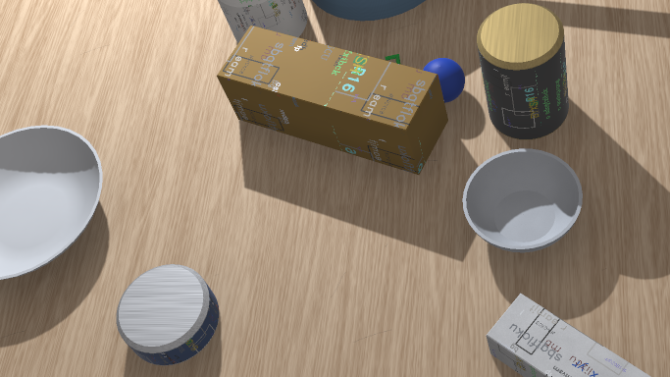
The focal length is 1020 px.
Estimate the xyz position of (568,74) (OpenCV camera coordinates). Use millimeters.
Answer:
(222, -109, 961)

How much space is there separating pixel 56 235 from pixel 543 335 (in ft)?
1.585

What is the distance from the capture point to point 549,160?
0.878 m

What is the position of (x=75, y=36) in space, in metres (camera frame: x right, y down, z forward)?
(-0.291, -0.170, 1.145)

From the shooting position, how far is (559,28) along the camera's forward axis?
85.3 centimetres

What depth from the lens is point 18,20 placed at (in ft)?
3.878

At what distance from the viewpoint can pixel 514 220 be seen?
0.884m

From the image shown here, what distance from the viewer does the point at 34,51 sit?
1147 millimetres

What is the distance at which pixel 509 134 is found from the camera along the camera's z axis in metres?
0.928

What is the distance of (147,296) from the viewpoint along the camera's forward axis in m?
0.890

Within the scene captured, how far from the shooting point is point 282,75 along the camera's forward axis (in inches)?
37.29

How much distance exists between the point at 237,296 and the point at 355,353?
12.6cm

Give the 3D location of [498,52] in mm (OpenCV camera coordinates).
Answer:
(138, -114, 853)

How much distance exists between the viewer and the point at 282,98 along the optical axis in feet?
3.087
